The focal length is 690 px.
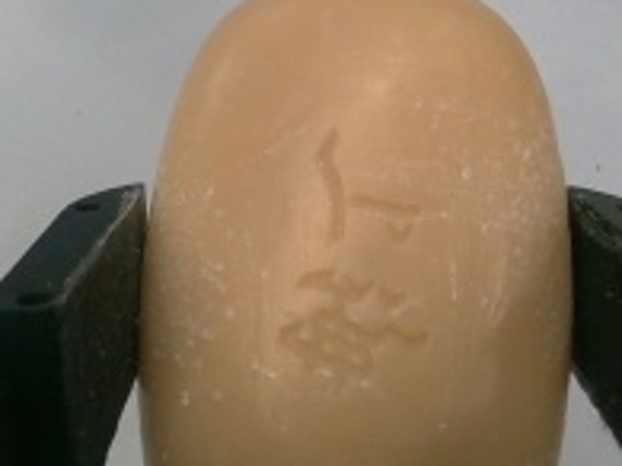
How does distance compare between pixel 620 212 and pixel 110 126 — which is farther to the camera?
pixel 110 126

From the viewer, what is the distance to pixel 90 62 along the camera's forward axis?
0.202m

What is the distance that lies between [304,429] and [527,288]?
0.104 feet

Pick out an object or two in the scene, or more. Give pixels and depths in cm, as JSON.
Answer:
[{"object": "oval peach soap bar", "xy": [355, 301], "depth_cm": 7.7}]

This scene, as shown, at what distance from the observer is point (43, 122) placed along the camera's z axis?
19.8cm

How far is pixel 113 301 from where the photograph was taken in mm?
83

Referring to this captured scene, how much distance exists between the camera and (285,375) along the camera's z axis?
7.6 centimetres

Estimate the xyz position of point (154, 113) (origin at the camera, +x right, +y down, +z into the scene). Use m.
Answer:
(-0.045, -0.034, 0.197)

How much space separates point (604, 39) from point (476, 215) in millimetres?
143

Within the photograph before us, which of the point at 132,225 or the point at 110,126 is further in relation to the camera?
the point at 110,126

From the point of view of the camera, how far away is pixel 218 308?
7.9 cm

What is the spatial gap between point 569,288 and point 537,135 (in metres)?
0.021

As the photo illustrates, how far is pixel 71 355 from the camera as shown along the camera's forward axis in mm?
72

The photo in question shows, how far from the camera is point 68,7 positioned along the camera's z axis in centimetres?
20.7

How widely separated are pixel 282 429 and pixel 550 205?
1.72 inches

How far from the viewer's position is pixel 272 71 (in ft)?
0.280

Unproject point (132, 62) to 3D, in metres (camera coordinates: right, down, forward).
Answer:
(-0.052, -0.050, 0.202)
